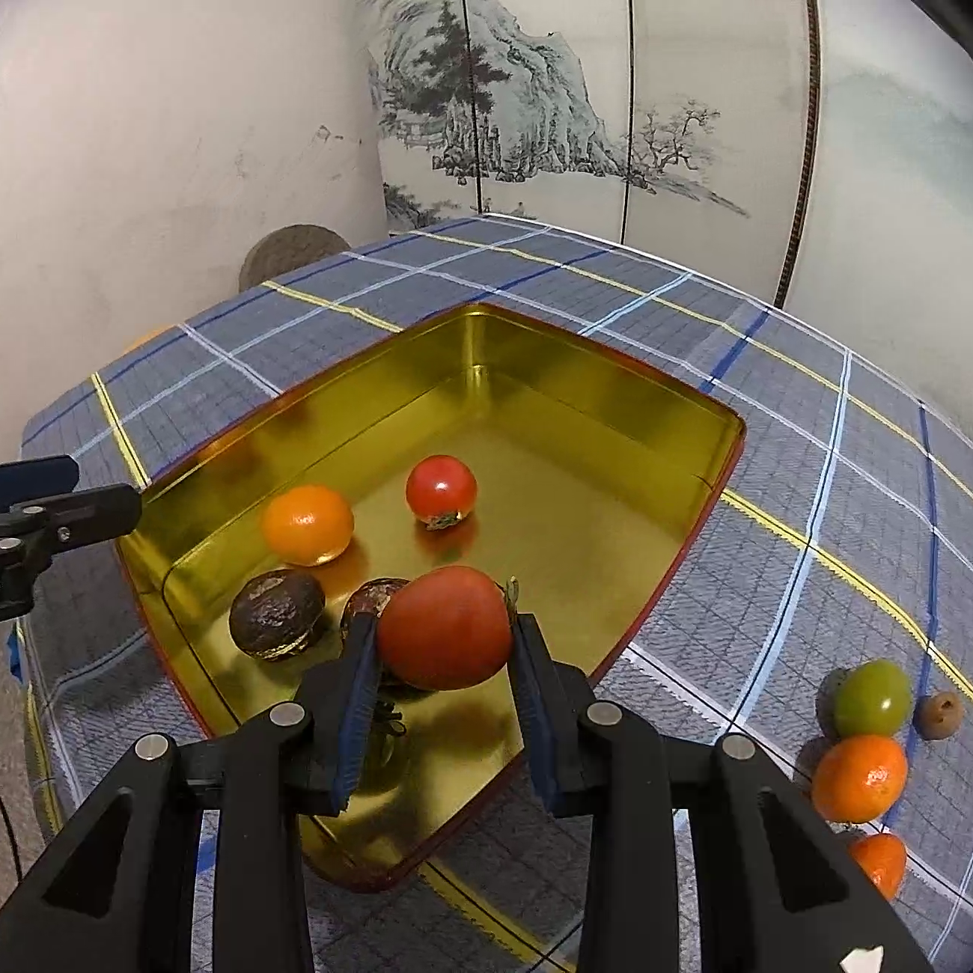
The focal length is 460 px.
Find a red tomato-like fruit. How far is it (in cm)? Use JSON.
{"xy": [444, 633], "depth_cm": 10.1}
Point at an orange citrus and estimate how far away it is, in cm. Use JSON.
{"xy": [306, 525], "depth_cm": 17.9}
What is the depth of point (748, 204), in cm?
56.4
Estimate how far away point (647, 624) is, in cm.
17.0
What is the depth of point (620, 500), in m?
0.21
